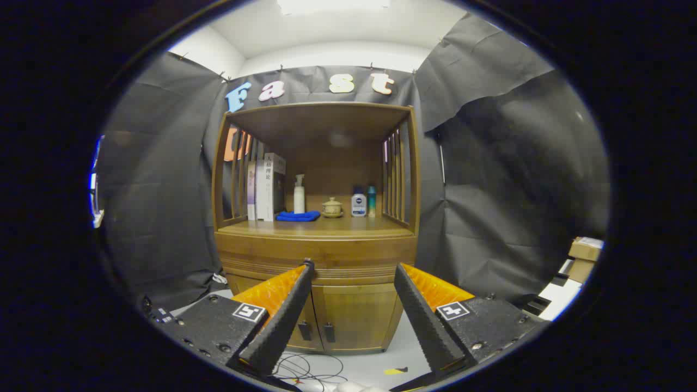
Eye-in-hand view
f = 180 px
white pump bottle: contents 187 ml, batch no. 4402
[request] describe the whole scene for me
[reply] A wooden cabinet stands in front of dark hanging sheets, with big cut-out letters along the top. Its open shelf holds upright books, a few bottles, a lidded pot and a blue cloth, above closed lower doors. Two gripper fingers with orange parts and square markers reach in from the bottom, and cables lie on the floor.
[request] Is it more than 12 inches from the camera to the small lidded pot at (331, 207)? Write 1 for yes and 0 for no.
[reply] 1
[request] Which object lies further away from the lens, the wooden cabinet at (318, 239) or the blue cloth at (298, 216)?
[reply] the blue cloth
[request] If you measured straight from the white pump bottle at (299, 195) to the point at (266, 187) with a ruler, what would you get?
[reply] 6.1 inches
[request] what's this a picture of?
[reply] A fisheye gripper view of a wooden cabinet with books, bottles, a lidded pot and a blue cloth on its open shelf, with dark sheeting hung around it.
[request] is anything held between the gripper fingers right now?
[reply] No, they're empty.
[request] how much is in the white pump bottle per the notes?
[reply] The white pump bottle contains 187 ml.
